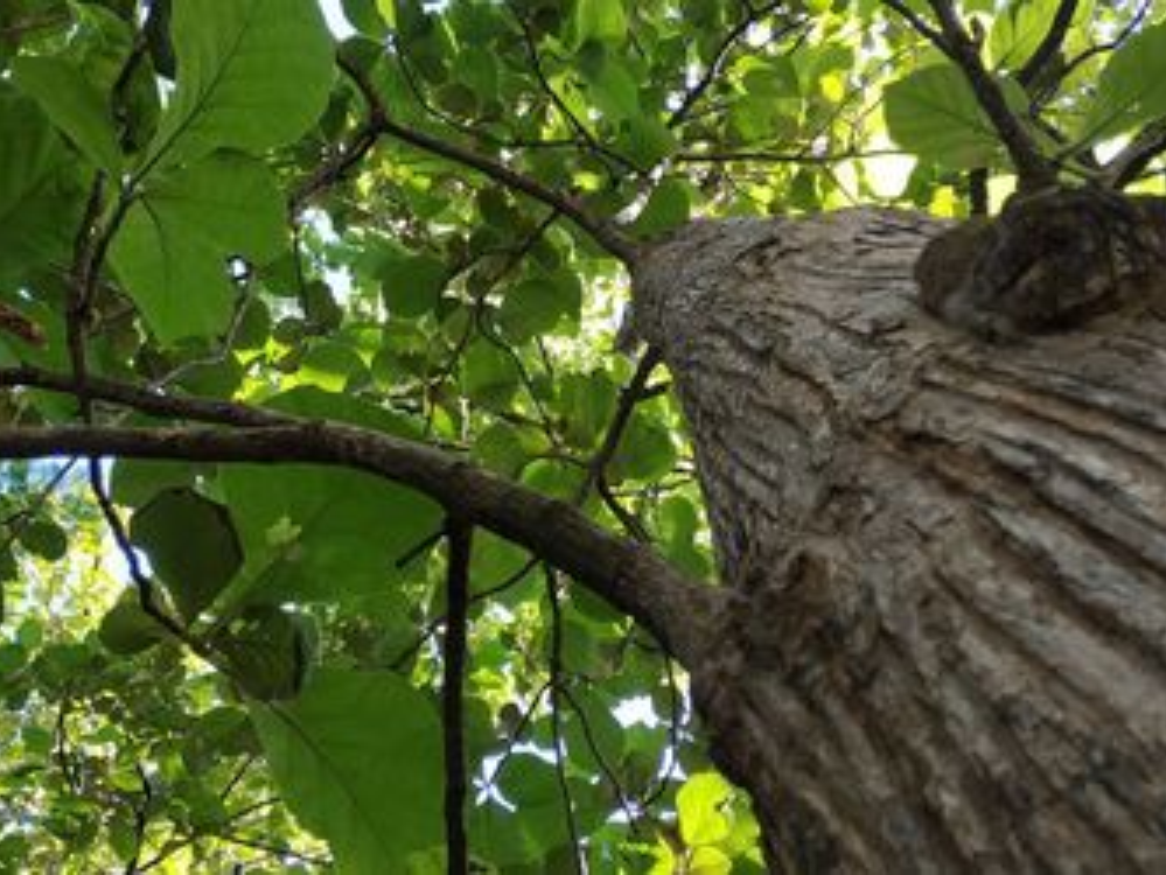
Set the gripper width for the large leaf at (327,516): how wide is it in centimeters? around 14 cm
